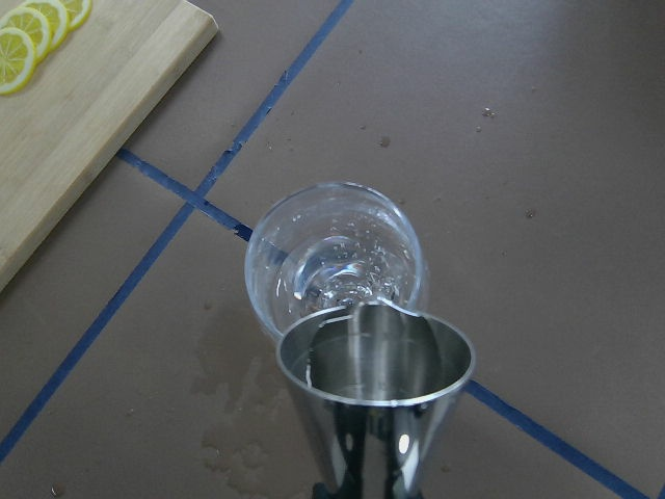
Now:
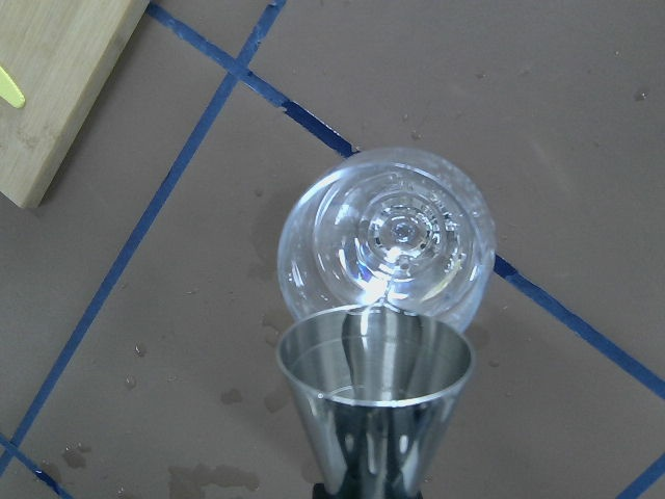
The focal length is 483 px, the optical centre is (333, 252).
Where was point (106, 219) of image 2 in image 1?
[44, 340]
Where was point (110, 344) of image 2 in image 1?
[22, 484]
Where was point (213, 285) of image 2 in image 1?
[152, 404]
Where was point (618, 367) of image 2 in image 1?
[563, 459]
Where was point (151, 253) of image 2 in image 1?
[87, 373]
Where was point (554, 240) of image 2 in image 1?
[483, 337]
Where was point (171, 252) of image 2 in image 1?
[110, 370]
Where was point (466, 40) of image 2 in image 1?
[388, 176]
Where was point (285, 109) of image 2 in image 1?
[236, 231]
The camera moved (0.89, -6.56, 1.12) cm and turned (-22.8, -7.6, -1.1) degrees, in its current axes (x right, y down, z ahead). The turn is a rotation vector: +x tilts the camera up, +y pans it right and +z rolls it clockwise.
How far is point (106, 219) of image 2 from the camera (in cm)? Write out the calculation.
Match in image 1: (44, 340)
Lens distortion: small
Corrected for the turn = (44, 340) rotated by (22.8, 7.6, 1.1) degrees = (124, 141)
Disparity in y = 141 − 219 = -78 px
Pixels from centre = 141 − 252 = -111 px
Depth = (focal length × move down − pixels from centre × move ahead) / disparity = (483 × (-6.56) − (-111) × 1.12) / (-78) = (-3168.48 − (-124.32)) / (-78) = -3044.16 / (-78) = 39.0 cm
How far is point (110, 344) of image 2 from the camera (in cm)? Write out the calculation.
Match in image 1: (22, 484)
Lens distortion: small
Corrected for the turn = (22, 484) rotated by (22.8, 7.6, 1.1) degrees = (127, 264)
Disparity in y = 264 − 344 = -80 px
Pixels from centre = 264 − 252 = 12 px
Depth = (focal length × move down − pixels from centre × move ahead) / disparity = (483 × (-6.56) − 12 × 1.12) / (-80) = (-3168.48 − 13.44) / (-80) = -3181.92 / (-80) = 39.8 cm
